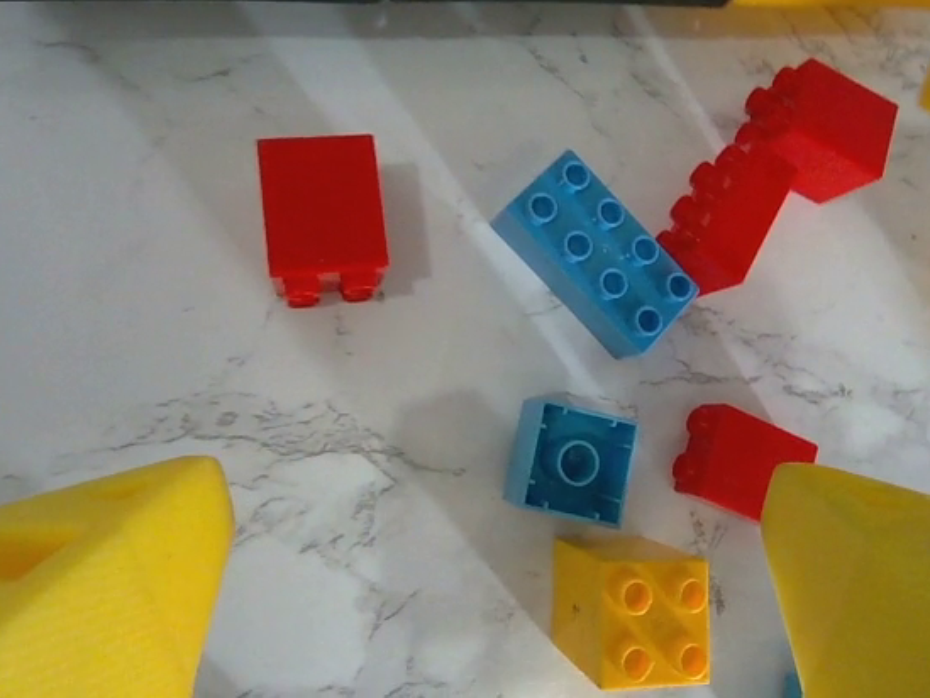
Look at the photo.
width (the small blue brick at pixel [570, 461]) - 35 mm
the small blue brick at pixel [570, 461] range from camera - 199 mm
